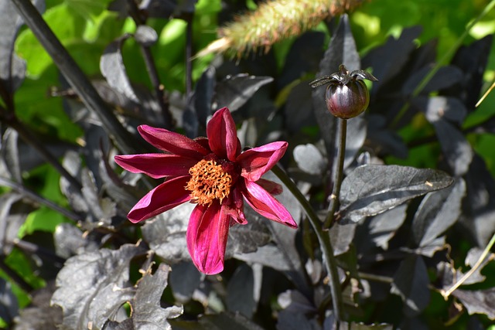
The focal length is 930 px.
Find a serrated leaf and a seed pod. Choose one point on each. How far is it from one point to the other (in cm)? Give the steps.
Serrated leaf: pixel (386, 188), depth ~ 41.4 cm
Seed pod: pixel (346, 92), depth ~ 37.5 cm
Difference in the image plane ~ 4.6 cm
Depth difference = 41.4 - 37.5 = 3.9 cm
Straight-line distance = sqrt(difference in the image plane**2 + depth difference**2) = sqrt(4.6**2 + 3.9**2) = 6.0 cm
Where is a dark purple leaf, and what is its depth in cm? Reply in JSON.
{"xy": [329, 66], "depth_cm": 48.3}
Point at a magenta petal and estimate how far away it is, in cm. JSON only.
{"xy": [156, 164], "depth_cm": 40.9}
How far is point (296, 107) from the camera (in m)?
0.561
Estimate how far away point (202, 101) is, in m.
0.511
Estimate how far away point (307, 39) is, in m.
0.616
